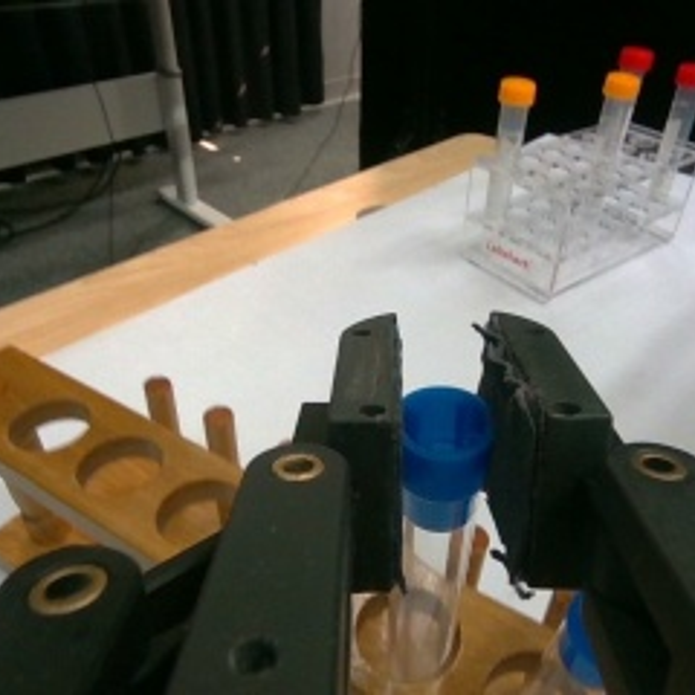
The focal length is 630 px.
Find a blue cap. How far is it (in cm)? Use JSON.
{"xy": [447, 427], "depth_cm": 9.2}
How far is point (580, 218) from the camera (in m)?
0.387
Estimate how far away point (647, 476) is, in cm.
6.9
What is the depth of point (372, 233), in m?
0.477
